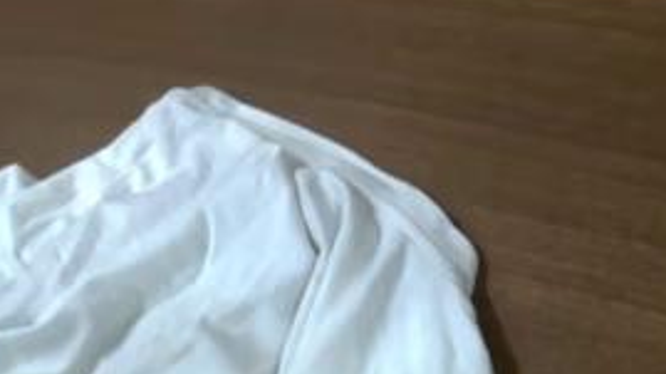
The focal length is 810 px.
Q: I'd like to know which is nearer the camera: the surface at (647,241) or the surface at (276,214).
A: the surface at (647,241)
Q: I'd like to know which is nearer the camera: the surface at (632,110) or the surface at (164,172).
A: the surface at (632,110)
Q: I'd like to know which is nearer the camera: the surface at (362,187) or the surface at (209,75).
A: the surface at (362,187)
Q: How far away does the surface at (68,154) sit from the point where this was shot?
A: about 18.4 inches
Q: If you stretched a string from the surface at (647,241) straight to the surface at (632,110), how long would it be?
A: about 2.6 inches
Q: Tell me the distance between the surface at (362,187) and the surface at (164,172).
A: about 4.6 inches
